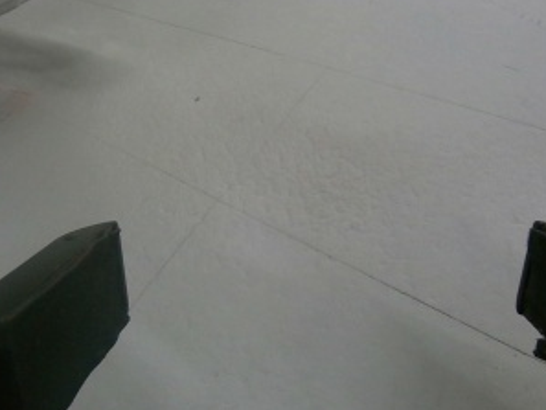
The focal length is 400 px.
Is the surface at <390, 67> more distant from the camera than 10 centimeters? Yes
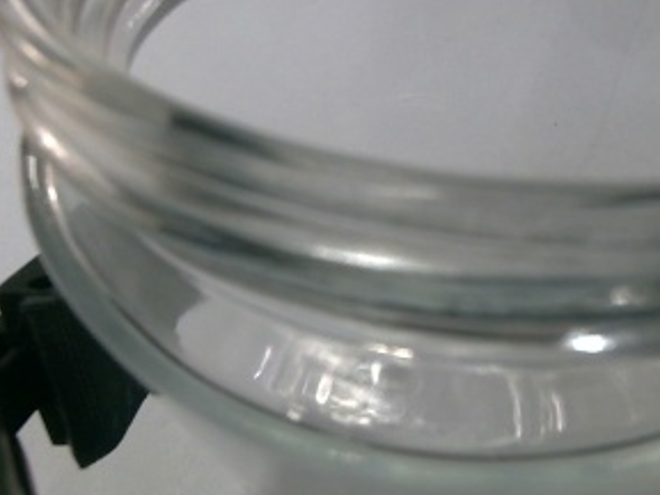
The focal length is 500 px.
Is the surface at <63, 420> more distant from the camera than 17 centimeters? No
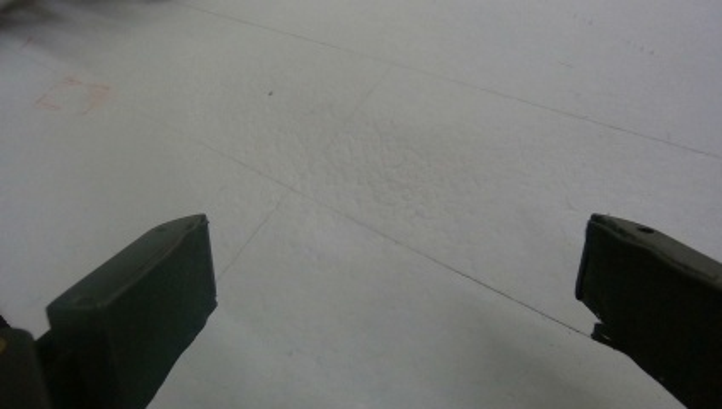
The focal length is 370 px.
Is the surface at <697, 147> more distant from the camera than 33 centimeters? No
